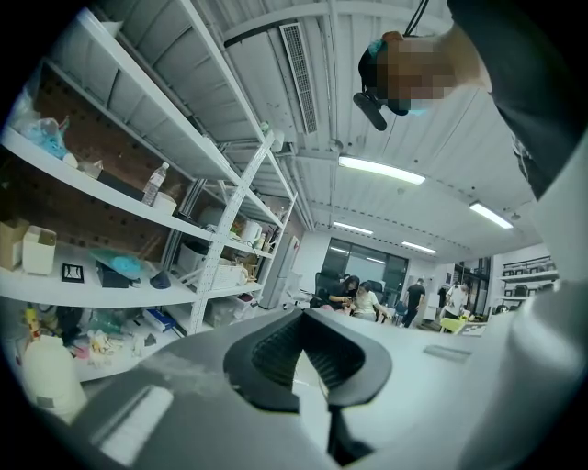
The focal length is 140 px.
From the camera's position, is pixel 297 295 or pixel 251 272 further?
pixel 297 295

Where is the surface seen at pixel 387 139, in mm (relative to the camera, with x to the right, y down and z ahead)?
(1165, -1313, 1410)

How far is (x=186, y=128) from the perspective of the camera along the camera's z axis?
42.8 cm

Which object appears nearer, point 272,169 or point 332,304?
point 272,169

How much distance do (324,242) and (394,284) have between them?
3080 mm

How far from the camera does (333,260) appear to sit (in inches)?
192.43

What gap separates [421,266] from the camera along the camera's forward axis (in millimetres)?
4229

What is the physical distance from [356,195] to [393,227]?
1.50 meters

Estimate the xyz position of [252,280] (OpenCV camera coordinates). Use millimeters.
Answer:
(-564, 512, 1597)

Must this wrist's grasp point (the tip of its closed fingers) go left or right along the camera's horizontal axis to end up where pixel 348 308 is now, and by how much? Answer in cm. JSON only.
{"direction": "right", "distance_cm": 75.6}

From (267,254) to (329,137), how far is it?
1.88 meters

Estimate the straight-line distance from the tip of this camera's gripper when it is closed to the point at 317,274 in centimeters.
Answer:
237.4

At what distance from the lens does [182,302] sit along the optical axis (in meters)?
0.64

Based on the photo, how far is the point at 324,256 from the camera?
492.0cm

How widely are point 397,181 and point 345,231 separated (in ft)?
10.23

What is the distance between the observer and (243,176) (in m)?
0.90

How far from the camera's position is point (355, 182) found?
8.234 ft

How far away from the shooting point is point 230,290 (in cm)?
108.2

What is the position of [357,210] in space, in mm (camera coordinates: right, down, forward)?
(1588, -748, 3524)

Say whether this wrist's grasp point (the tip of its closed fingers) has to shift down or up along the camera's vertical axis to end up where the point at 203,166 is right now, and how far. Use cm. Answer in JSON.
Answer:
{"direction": "up", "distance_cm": 53.4}

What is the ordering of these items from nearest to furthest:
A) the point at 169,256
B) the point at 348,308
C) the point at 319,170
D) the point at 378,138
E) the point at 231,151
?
the point at 169,256 → the point at 231,151 → the point at 378,138 → the point at 348,308 → the point at 319,170

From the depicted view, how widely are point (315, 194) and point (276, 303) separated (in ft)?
9.00

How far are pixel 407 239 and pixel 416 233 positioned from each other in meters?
0.65

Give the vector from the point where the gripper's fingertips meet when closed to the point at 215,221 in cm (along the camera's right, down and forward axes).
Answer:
(-80.2, -21.3, 109.2)

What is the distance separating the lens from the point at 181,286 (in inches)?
28.96

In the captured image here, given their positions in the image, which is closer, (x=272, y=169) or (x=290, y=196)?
(x=272, y=169)

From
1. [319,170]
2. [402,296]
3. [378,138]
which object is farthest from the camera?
[402,296]
